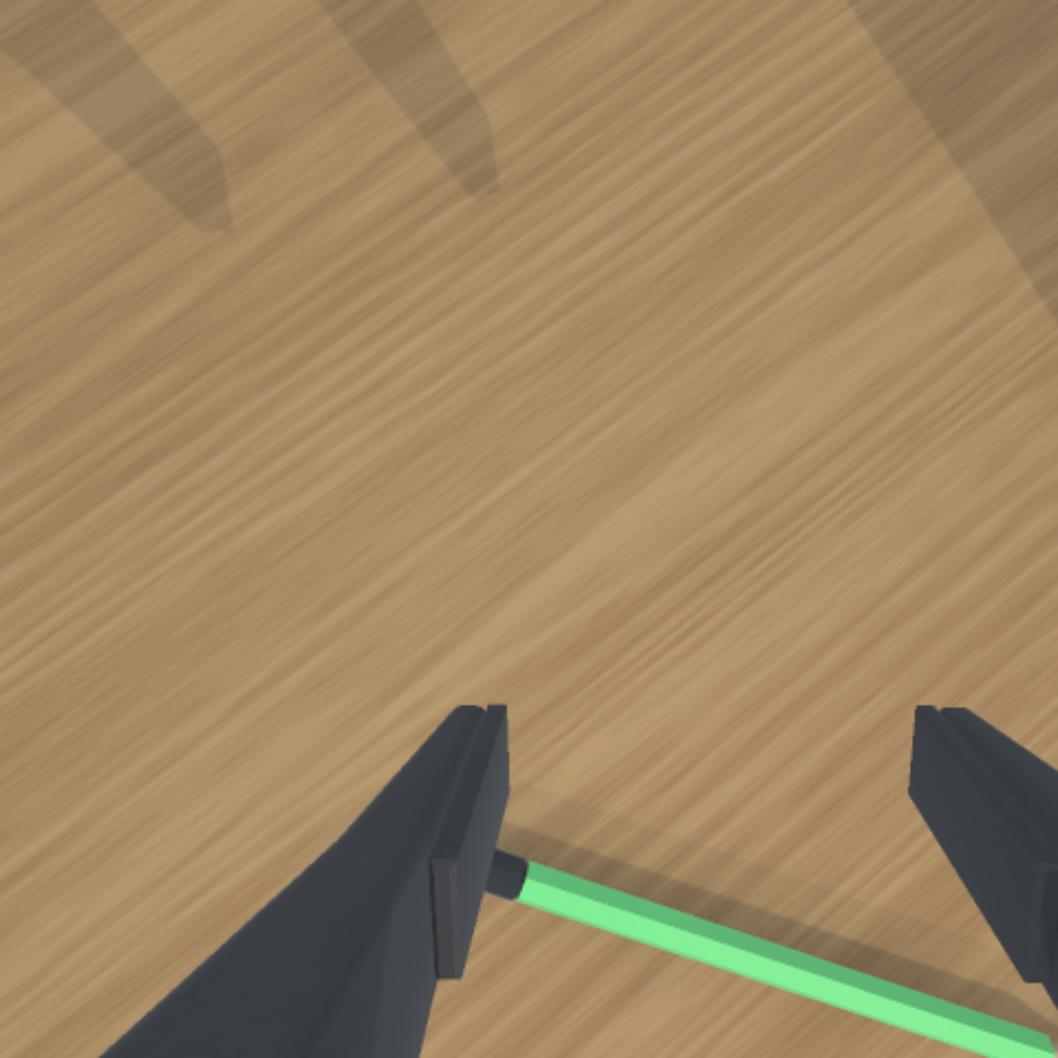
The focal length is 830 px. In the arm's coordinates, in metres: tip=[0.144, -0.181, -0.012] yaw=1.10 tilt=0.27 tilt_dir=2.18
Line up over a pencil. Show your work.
Pencil: at (761, 959)
Going straight down, the gripper lands at: (626, 659)
Gap right in the image ≈ 0.026 m
Gap up in the image ≈ -0.061 m
Image right, in the arm's axes = (cos(yaw), sin(yaw)) = (cos(1.10), sin(1.10)) = (0.454, 0.891)
Image up, in the arm's axes = (-sin(yaw), cos(yaw)) = (-0.891, 0.454)
Move = gap right × image right + gap up × image up = 0.026 × (0.454, 0.891) + (-0.061) × (-0.891, 0.454) = (0.066, -0.005) m
Goal = tip + move = (0.144, -0.181) + (0.066, -0.005) = (0.210, -0.186) m
Distance to move = √(0.066² + (-0.005)²) = 0.066 m
Lined up before the move (within 0.02 m)? 0.066 ≥ 0.02, so no
